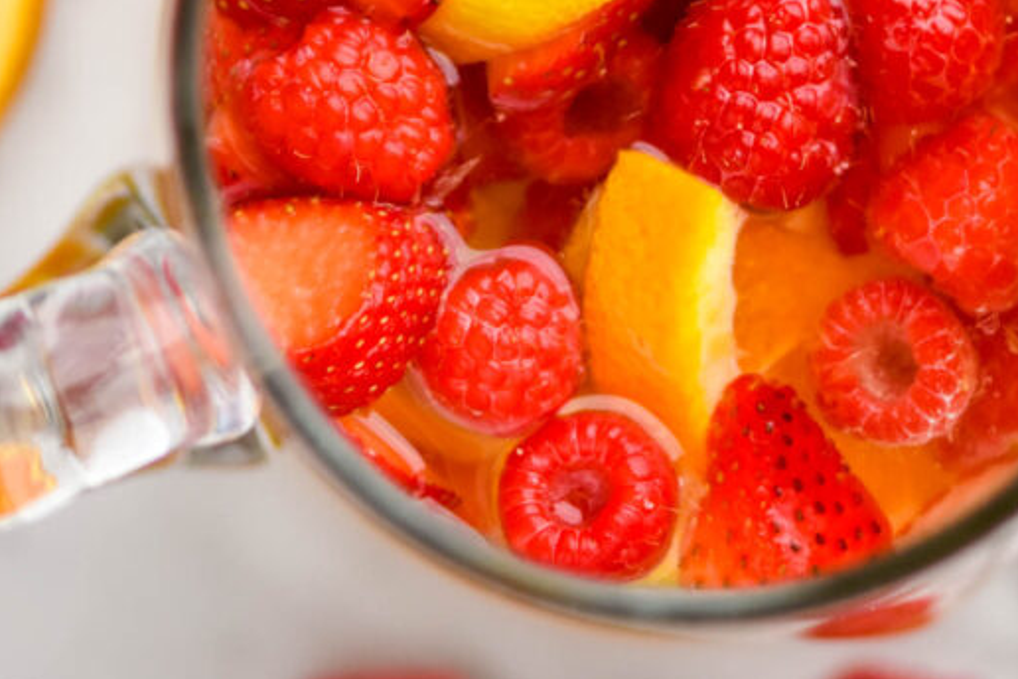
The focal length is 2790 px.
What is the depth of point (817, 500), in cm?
32.6
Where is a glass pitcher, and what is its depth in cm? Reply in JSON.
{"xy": [208, 350], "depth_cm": 31.9}
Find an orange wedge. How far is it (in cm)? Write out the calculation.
Location: (661, 293)
Edge pixels: (650, 154), (691, 458)
Apparent span = sqrt((691 - 650)^2 + (458 - 154)^2) = 307 px
True span: about 3.6 cm
Distance = focal length * true span / apparent span = 2790 * 3.6 / 307 = 32.7 cm
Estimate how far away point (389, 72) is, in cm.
32.7
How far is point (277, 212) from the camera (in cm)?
32.8
